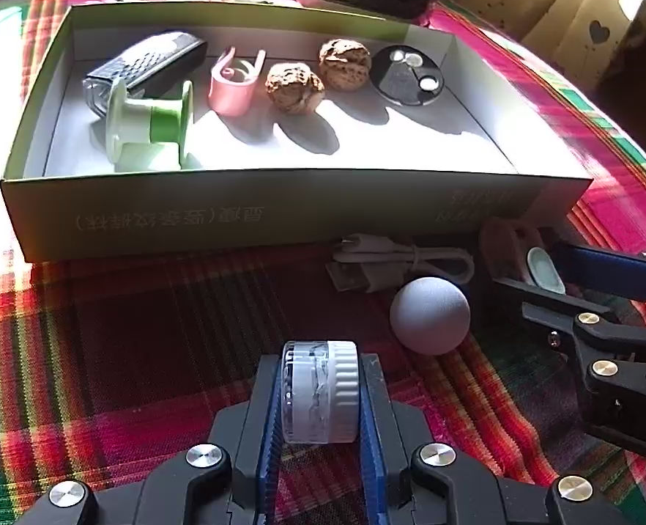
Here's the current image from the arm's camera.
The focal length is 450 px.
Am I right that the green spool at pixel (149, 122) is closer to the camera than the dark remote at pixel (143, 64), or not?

Yes.

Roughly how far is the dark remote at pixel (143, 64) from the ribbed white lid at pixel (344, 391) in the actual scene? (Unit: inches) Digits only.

6.3

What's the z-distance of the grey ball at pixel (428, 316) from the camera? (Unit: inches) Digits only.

5.3

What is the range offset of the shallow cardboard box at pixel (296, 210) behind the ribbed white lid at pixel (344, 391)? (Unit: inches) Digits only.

1.7

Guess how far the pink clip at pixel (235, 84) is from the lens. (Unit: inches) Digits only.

7.4

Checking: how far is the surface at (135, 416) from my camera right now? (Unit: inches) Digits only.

4.3

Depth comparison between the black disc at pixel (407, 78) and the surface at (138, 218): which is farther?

black disc at pixel (407, 78)

